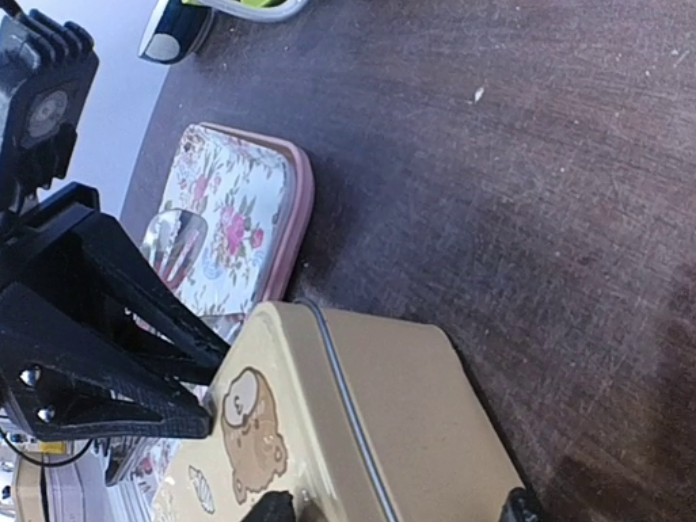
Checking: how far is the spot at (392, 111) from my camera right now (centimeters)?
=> About 19.2 centimeters.
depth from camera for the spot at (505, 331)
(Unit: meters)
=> 0.132 meters, roughly.
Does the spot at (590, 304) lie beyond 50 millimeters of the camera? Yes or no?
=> yes
